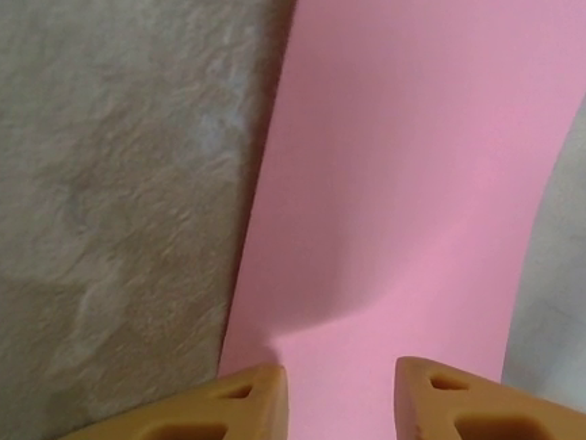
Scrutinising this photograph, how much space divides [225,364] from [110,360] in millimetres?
20

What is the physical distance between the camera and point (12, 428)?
66 mm

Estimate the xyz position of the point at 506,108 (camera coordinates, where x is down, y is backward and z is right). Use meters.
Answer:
(-0.023, -0.103, 0.044)

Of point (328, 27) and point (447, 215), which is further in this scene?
point (447, 215)

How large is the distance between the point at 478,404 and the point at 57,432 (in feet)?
0.181

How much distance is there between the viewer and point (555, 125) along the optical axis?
12.1 centimetres

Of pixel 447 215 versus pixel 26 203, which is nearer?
pixel 26 203

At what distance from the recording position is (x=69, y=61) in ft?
0.166

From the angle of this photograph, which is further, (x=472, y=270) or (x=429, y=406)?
(x=472, y=270)

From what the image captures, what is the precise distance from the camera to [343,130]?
7.7 centimetres

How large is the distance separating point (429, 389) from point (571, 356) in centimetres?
20.4

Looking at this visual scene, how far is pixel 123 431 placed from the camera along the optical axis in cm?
7.1

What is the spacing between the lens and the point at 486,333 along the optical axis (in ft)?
0.484

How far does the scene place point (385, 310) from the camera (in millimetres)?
106

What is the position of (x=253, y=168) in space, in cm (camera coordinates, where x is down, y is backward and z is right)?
(-0.7, -7.1, -0.5)

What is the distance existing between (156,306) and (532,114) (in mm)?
88

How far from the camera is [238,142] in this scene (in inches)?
2.64

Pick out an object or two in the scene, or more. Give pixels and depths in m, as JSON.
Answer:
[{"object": "curved paper", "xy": [447, 111], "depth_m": 0.091}]
